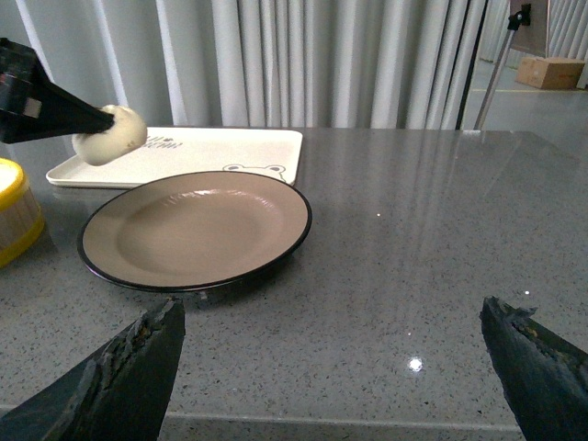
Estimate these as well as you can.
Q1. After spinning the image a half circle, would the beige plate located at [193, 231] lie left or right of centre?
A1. right

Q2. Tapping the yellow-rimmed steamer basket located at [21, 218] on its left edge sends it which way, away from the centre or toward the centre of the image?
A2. toward the centre

